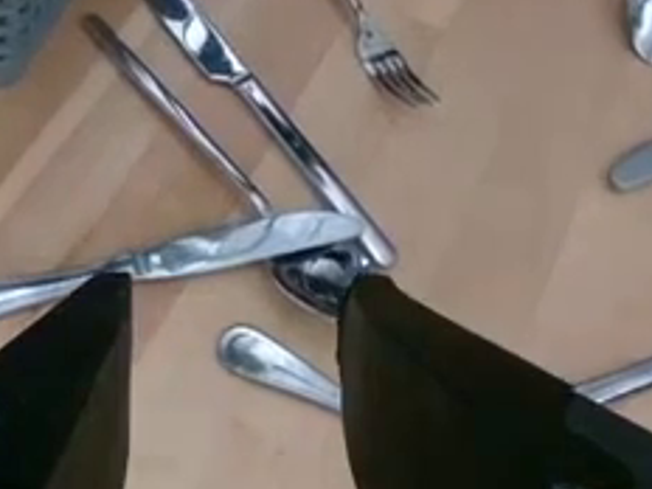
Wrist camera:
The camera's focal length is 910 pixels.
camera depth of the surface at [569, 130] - 489 millimetres.
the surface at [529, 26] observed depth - 511 millimetres.
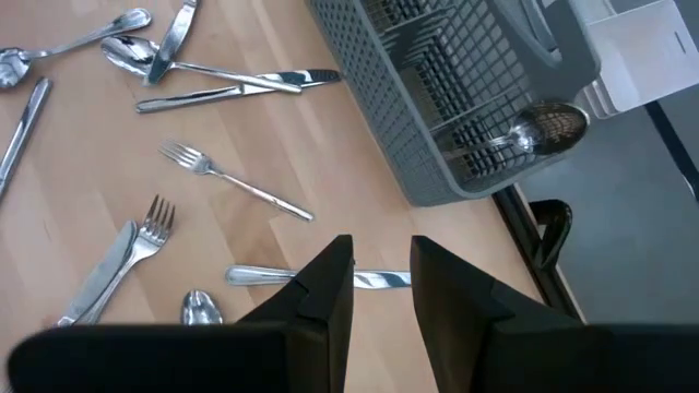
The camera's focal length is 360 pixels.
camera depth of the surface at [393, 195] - 396 millimetres.
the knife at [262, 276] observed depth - 366 millimetres.
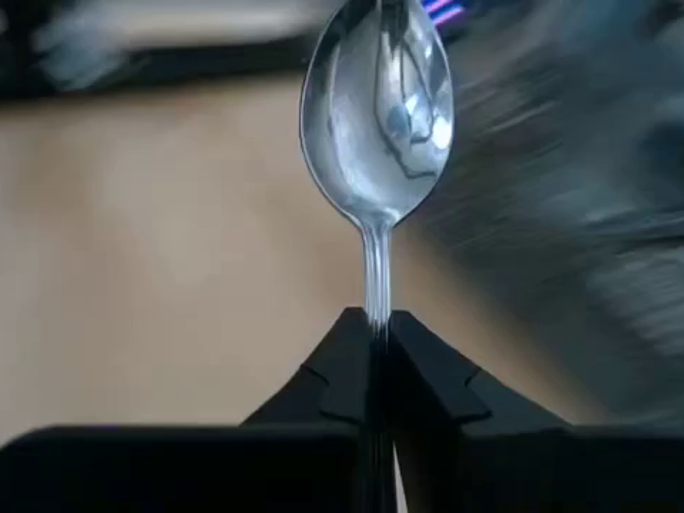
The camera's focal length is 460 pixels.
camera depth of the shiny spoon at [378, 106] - 107 millimetres.
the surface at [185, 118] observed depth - 460 millimetres.
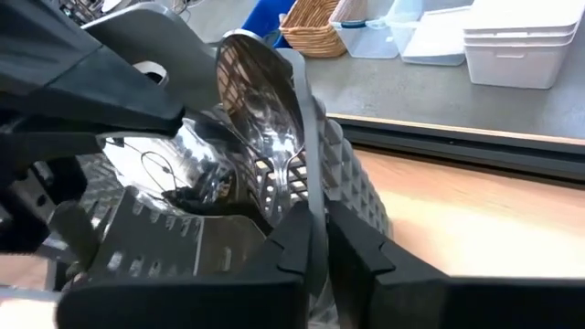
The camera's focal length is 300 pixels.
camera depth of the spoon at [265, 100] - 139 millimetres.
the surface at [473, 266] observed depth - 187 millimetres.
